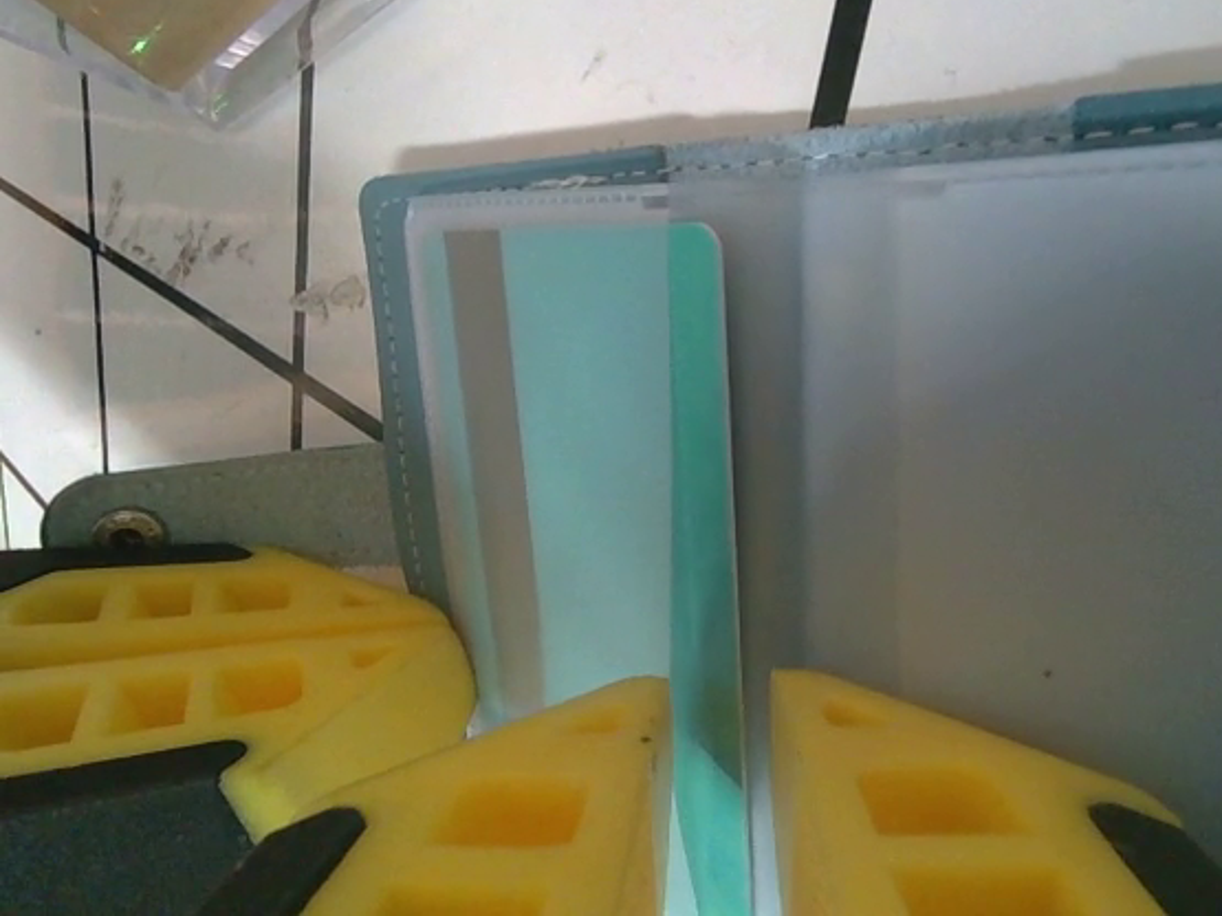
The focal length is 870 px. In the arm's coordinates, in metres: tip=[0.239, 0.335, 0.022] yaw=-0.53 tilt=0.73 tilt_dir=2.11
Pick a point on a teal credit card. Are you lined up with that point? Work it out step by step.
Teal credit card: at (575, 366)
Going straight down, the gripper lands at: (744, 703)
Error right in the image: about -0.023 m
Error up in the image: about 0.037 m
Image right, in the arm's axes = (cos(yaw), sin(yaw)) = (cos(-0.53), sin(-0.53)) = (0.863, -0.506)
Image up, in the arm's axes = (-sin(yaw), cos(yaw)) = (0.506, 0.863)
Move = error right * image right + error up * image up = -0.023 * (0.863, -0.506) + 0.037 * (0.506, 0.863) = (-0.001, 0.044) m
Goal = tip + move = (0.239, 0.335) + (-0.001, 0.044) = (0.238, 0.379) m
Distance to move = sqrt((-0.001)^2 + 0.044^2) = 0.044 m
Lined up (within 0.02 m)? 0.044 >= 0.02, so no
